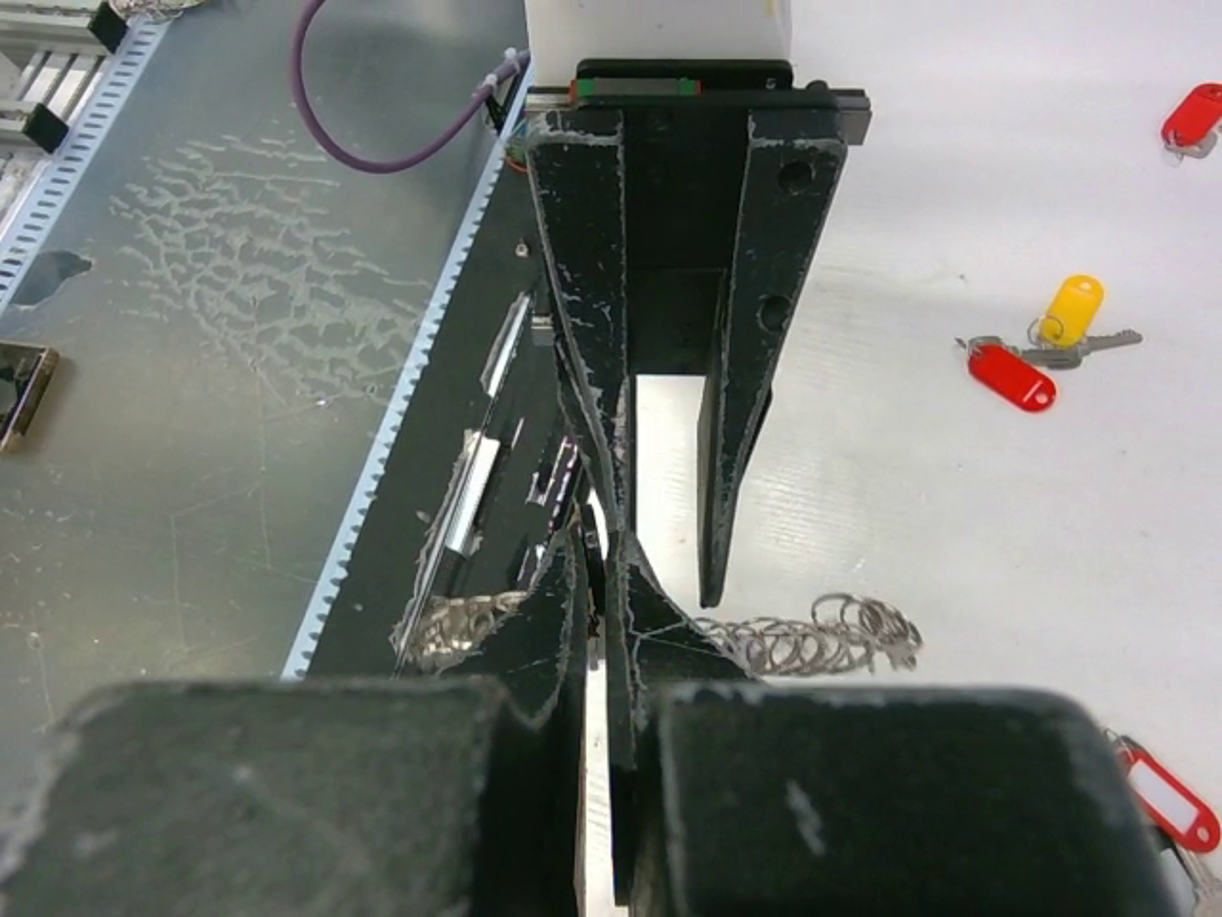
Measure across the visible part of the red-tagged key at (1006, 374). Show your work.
Actual size ≈ 5.0 cm
Endpoints: (972, 351), (1051, 404)
Size in the image = √((1051 − 972)² + (404 − 351)²) = 95 px
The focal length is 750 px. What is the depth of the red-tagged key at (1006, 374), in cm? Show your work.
Distance = focal length × actual size ÷ size in the image = 750 × 5.0 ÷ 95 = 39.5 cm
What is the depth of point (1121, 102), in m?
0.45
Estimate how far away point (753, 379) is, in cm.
18.6
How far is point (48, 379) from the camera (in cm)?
51.9
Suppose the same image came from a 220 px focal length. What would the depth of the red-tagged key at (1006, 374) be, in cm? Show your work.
Distance = focal length × actual size ÷ size in the image = 220 × 5.0 ÷ 95 = 11.6 cm
